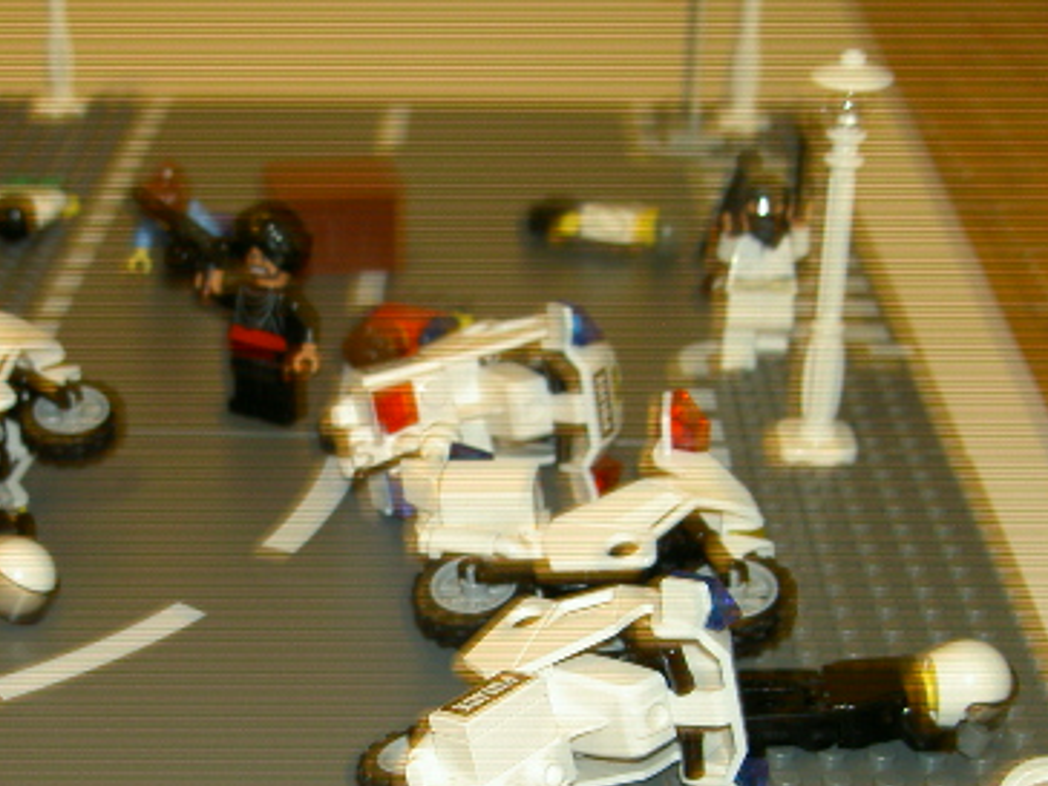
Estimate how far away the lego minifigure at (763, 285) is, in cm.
46.0
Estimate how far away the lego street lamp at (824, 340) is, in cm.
40.5
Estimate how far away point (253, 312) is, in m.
0.42
